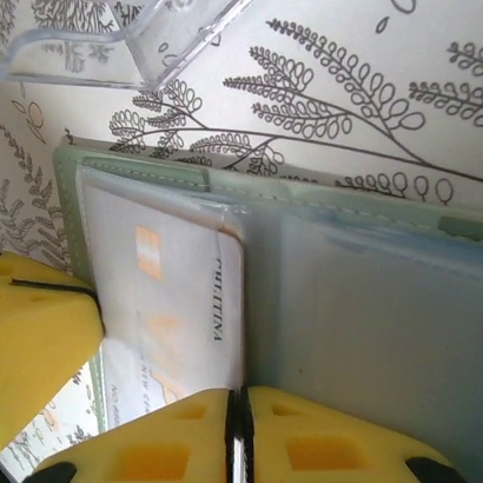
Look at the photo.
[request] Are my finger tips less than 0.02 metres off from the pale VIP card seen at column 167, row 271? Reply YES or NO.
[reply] NO.
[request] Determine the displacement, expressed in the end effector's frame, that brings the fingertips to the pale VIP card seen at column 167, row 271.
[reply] Left 0.015 metres, up 0.023 metres, forward 0.016 metres.
